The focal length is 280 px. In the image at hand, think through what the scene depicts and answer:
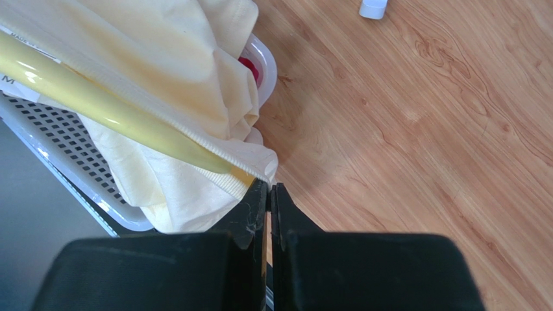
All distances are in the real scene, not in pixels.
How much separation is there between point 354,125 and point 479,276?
27.6cm

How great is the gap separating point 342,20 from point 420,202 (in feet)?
0.88

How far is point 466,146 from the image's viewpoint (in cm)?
36.6

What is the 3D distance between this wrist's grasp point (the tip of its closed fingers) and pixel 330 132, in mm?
254

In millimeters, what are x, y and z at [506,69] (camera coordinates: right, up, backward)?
(292, 105, -347)

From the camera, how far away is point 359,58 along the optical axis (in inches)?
14.48

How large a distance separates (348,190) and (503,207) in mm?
205

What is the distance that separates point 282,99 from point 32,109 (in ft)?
1.06

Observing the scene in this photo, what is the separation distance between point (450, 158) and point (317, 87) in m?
0.20

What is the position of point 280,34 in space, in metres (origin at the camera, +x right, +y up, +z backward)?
(0.010, 0.162, -0.377)

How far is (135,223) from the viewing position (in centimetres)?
32.6

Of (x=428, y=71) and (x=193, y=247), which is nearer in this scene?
(x=193, y=247)

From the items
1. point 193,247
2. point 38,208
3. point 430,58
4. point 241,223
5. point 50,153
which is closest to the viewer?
point 193,247

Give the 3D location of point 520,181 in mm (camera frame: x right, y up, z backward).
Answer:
(324, -36, -363)

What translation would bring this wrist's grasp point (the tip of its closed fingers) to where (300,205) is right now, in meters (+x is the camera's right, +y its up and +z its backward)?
(0.041, -0.057, -0.257)

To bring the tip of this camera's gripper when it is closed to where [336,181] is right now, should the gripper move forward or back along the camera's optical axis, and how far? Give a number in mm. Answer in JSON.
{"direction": "forward", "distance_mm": 246}

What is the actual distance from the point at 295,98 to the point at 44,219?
463 mm

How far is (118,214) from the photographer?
12.91 inches

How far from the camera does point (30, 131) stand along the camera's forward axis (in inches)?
13.04

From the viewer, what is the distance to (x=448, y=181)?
375 mm

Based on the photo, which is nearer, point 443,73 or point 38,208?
point 443,73

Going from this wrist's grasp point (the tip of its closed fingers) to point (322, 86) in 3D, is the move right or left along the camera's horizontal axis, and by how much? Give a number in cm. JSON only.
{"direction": "right", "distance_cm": 6.8}

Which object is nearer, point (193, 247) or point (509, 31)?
point (193, 247)

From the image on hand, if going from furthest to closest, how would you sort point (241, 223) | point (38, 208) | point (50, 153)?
point (38, 208) > point (50, 153) > point (241, 223)

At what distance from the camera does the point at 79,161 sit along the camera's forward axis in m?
0.34

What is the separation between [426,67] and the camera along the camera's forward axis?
0.36 m

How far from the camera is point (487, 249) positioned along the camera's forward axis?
381 mm
